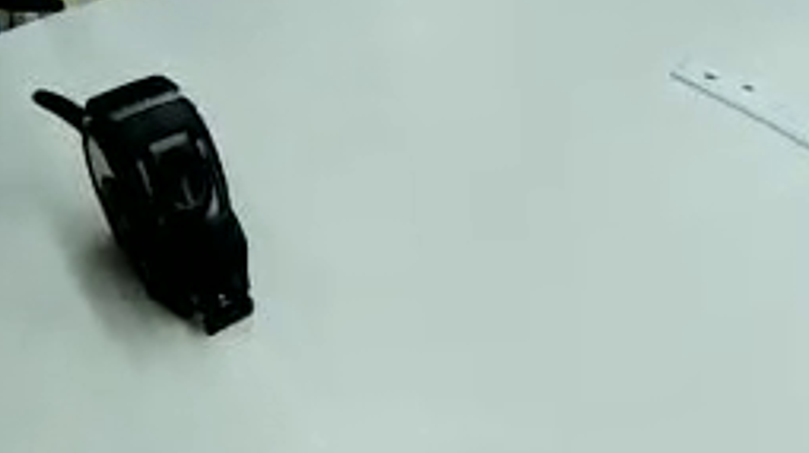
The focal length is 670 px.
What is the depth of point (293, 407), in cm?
24.8
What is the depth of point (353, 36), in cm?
52.3
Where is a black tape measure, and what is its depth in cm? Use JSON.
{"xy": [150, 153], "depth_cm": 25.9}
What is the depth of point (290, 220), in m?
0.338
